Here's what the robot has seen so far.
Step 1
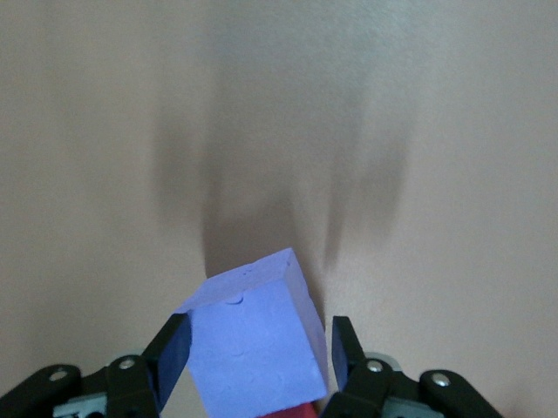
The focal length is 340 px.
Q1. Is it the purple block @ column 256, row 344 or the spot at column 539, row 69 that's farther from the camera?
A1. spot at column 539, row 69

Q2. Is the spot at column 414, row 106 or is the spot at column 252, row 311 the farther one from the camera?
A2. spot at column 414, row 106

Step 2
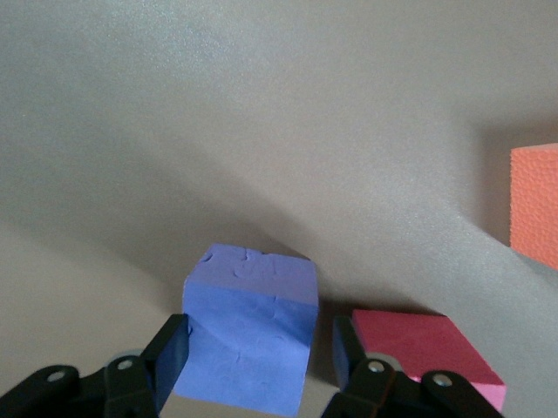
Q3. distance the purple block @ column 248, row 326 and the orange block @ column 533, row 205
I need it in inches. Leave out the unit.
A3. 6

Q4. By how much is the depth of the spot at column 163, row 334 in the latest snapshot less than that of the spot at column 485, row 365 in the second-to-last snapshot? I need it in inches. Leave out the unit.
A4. 3

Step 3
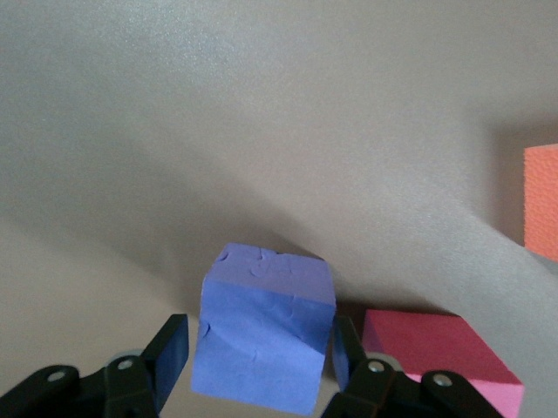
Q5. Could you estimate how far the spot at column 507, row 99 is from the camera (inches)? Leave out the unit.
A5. 7

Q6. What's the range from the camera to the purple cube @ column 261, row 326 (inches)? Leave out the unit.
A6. 6

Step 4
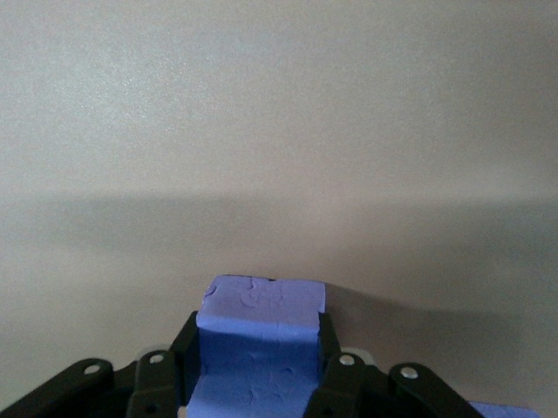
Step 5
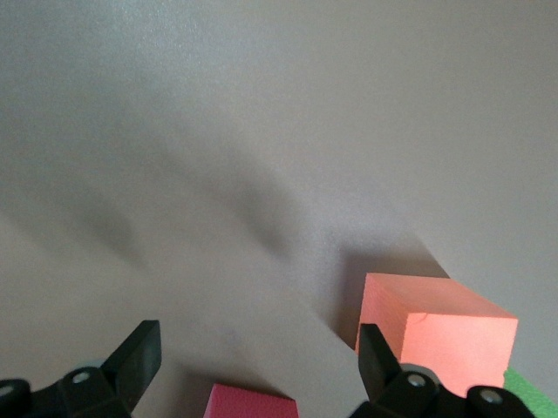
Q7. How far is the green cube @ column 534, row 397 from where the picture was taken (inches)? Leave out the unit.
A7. 8

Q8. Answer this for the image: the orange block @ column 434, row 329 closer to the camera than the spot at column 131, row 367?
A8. no

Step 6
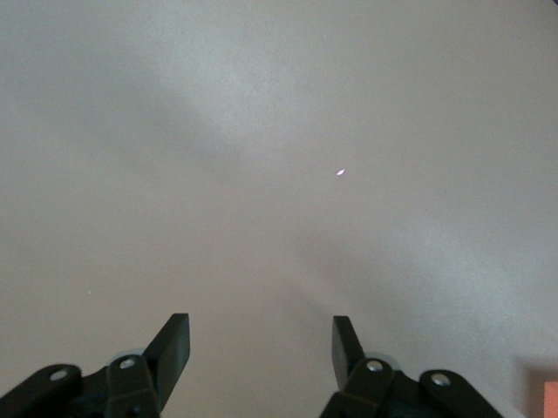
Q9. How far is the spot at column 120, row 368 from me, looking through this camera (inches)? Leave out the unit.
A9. 4

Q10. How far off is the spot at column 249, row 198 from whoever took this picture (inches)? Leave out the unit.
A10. 15

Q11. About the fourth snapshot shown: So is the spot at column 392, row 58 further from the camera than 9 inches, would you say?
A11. no

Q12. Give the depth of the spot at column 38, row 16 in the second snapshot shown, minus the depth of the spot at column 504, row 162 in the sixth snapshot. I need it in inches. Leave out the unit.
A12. -7

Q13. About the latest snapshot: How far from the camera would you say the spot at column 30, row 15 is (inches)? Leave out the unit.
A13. 14

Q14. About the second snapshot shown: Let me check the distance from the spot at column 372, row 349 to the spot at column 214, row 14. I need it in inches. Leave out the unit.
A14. 7

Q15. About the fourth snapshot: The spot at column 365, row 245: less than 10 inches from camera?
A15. yes

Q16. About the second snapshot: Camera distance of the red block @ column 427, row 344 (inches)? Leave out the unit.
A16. 7

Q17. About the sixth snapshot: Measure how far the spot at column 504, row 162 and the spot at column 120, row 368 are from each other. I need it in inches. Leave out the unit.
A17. 15

